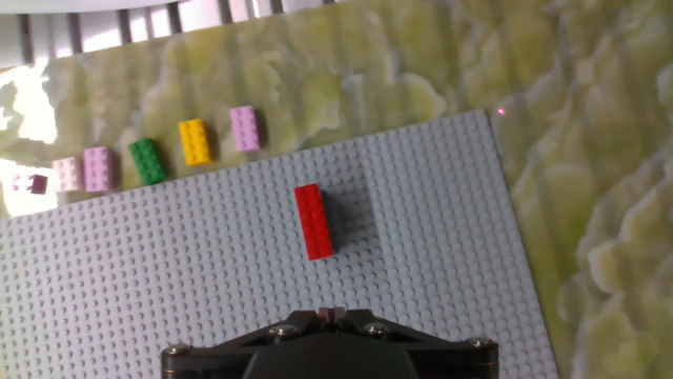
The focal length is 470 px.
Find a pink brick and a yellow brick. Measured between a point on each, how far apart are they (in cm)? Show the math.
Pink brick: pixel (244, 122), depth ≈ 34.2 cm
Yellow brick: pixel (192, 131), depth ≈ 34.2 cm
Difference across the image ≈ 3.7 cm
Depth difference = 34.2 − 34.2 = 0.0 cm
Straight-line distance = √(difference across the image² + depth difference²) = √(3.7² + 0.0²) = 3.7 cm
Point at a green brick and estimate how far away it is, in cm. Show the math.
Location: (143, 152)
Edges: (138, 141), (156, 182)
Apparent size = √((156 − 138)² + (182 − 141)²) = 45 px
Physical size ≈ 3.3 cm
Distance = focal length × physical size / apparent size = 470 × 3.3 / 45 = 34.5 cm
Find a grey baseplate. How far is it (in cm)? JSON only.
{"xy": [166, 263], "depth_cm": 34.0}
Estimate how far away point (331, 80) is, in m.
0.351
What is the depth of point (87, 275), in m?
0.343
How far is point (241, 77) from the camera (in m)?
0.355
